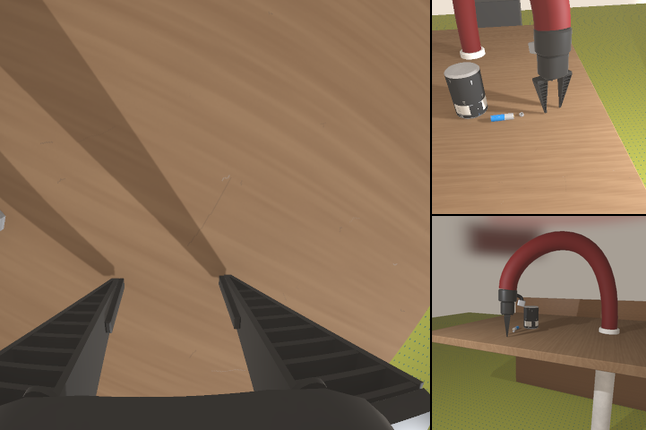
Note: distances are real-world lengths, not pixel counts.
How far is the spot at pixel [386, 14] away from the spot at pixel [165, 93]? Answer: 9.6 cm or so.
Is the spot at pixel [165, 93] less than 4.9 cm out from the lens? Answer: Nope
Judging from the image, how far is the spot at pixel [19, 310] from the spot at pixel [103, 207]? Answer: About 6.0 cm.
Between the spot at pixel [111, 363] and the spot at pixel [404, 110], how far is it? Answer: I get 16.2 cm.
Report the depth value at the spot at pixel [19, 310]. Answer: Close to 12.7 cm.
